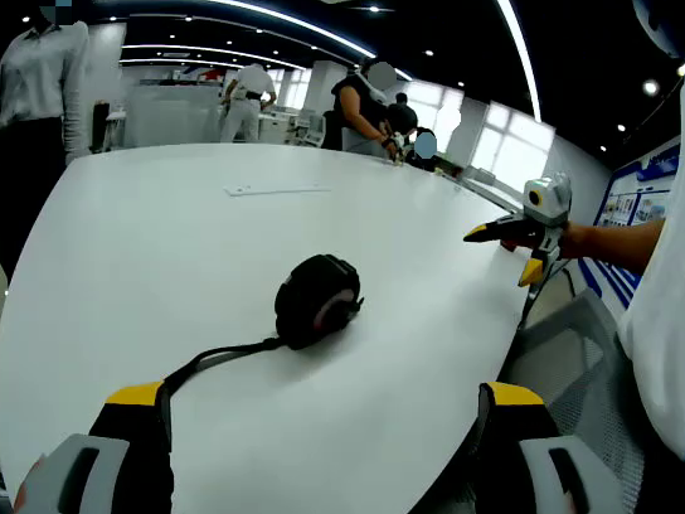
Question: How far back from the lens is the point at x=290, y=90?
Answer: Roughly 5.889 metres

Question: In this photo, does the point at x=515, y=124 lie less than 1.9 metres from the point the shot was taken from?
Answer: No

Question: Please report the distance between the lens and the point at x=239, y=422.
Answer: Roughly 0.169 metres

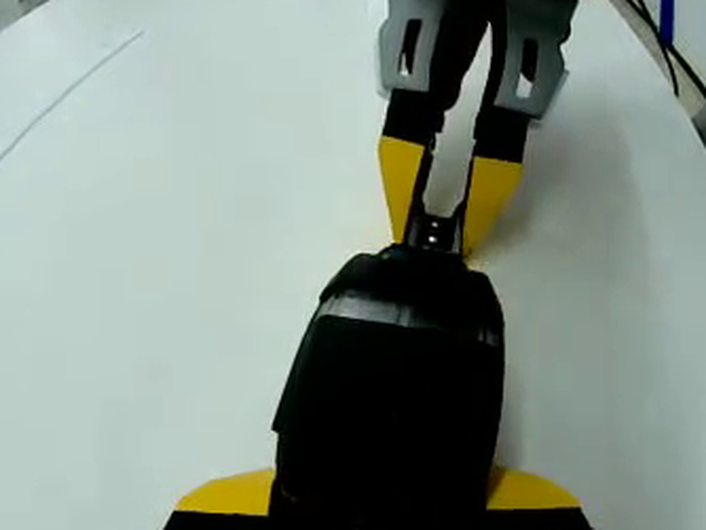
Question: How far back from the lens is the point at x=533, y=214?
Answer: Roughly 0.221 metres

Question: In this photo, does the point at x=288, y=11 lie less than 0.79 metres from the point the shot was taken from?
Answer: Yes

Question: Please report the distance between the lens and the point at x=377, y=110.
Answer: Roughly 0.290 metres

